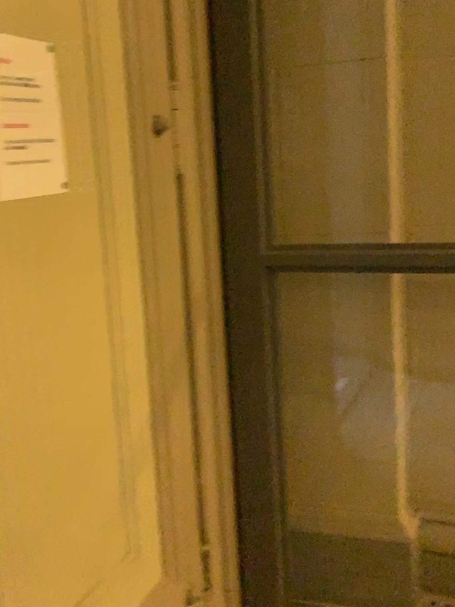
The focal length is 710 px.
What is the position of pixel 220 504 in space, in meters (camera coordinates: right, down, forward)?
(-0.02, 0.61, 2.22)

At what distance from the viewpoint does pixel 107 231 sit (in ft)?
5.29

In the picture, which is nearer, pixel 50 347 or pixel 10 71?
pixel 10 71

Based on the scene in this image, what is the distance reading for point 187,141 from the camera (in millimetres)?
1969

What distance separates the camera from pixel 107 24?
1567 millimetres

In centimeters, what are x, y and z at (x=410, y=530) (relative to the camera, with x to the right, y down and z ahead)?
(58, 72, 236)

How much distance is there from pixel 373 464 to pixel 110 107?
1.41 metres

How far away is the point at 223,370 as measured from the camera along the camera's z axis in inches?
83.8

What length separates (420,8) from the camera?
7.12ft

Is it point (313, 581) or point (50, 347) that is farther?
point (313, 581)

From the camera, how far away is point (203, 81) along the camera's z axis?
1.96 meters

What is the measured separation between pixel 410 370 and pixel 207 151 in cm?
98

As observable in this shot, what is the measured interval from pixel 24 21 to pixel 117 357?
781 mm

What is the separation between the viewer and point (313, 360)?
89.1 inches

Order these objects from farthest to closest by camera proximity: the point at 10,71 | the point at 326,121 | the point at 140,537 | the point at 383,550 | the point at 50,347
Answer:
the point at 383,550
the point at 326,121
the point at 140,537
the point at 50,347
the point at 10,71

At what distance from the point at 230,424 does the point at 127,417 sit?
51 centimetres

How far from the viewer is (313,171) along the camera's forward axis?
214 cm

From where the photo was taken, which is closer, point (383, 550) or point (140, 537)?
point (140, 537)

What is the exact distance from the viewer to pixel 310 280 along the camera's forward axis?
86.9 inches

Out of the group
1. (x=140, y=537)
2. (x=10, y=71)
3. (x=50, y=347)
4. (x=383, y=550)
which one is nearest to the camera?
(x=10, y=71)

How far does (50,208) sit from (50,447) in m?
0.49

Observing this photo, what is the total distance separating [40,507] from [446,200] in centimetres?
151

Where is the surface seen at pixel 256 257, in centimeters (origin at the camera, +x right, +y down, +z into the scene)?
(9, -14, 211)
